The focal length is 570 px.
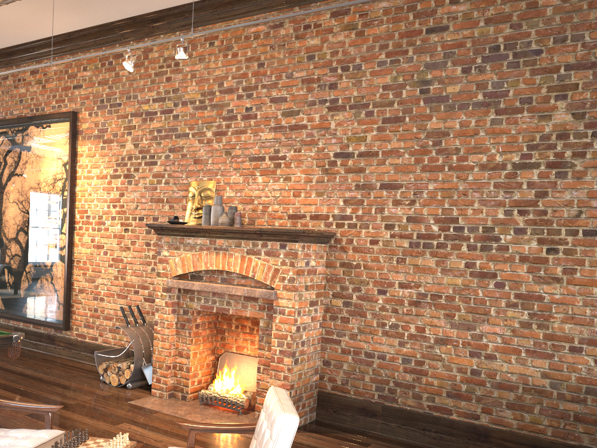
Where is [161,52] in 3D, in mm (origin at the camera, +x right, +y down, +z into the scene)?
(-1657, -2063, 7047)

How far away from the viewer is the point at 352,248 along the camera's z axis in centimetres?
553

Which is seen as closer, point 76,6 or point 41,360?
point 76,6

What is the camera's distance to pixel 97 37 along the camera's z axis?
7586 mm

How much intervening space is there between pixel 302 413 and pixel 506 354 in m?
1.98

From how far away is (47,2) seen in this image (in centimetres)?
677

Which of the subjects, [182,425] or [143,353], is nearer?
[182,425]

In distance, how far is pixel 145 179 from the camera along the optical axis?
710 cm

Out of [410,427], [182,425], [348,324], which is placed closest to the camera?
[182,425]

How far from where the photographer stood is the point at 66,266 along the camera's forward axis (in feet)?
25.3

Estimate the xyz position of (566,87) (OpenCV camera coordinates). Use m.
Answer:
(2.13, -1.08, 4.63)

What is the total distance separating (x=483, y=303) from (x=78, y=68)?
20.2 ft

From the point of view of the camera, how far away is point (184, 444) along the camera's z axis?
185 inches

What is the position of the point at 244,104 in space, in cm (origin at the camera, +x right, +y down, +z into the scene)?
(-59, -130, 633)

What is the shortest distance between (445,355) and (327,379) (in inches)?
49.2

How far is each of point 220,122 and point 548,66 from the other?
340 centimetres

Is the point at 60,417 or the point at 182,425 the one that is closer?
the point at 182,425

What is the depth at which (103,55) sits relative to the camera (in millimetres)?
7610

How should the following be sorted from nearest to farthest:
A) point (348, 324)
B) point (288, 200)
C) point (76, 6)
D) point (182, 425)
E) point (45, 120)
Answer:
1. point (182, 425)
2. point (348, 324)
3. point (288, 200)
4. point (76, 6)
5. point (45, 120)

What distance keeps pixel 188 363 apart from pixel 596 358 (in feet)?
12.7

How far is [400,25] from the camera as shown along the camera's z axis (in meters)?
5.42

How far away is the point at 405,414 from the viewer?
512 centimetres

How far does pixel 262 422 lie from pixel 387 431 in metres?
2.27
